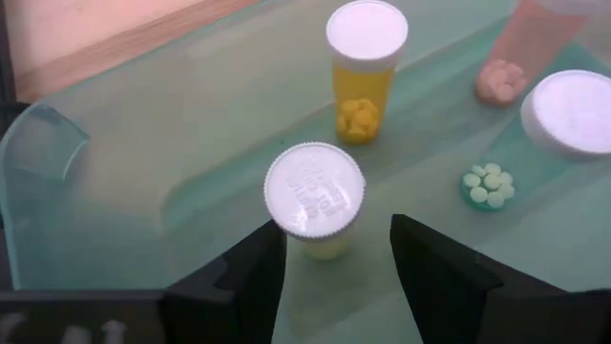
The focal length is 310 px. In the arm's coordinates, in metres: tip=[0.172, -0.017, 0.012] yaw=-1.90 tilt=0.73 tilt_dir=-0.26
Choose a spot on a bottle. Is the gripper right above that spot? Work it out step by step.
Bottle: at (313, 195)
Spot straight below the gripper: (336, 229)
Gap right in the image: about -0.007 m
Gap up in the image: about 0.004 m
Image right, in the arm's axes = (cos(yaw), sin(yaw)) = (cos(-1.90), sin(-1.90)) = (-0.323, -0.946)
Image up, in the arm's axes = (-sin(yaw), cos(yaw)) = (0.946, -0.323)
Move = gap right * image right + gap up * image up = -0.007 * (-0.323, -0.946) + 0.004 * (0.946, -0.323) = (0.006, 0.005) m
Goal = tip + move = (0.172, -0.017) + (0.006, 0.005) = (0.178, -0.012) m
Distance to move = sqrt(0.006^2 + 0.005^2) = 0.008 m
Lined up (within 0.02 m)? 0.008 < 0.02, so yes
